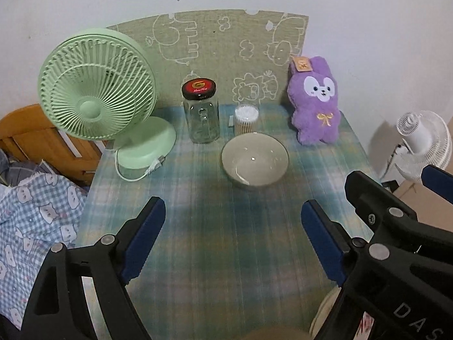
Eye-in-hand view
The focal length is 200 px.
(1) If the purple plush toy is dragged toward the green desk fan, which side of the purple plush toy trails, left or right?
Solution: Right.
(2) Reading the photo left to right like a line of English text, do you come to the green desk fan after or before the photo's centre?
Solution: Before.
(3) If the camera fired its flash, would the green desk fan catch more of that light than the purple plush toy?
Solution: Yes.
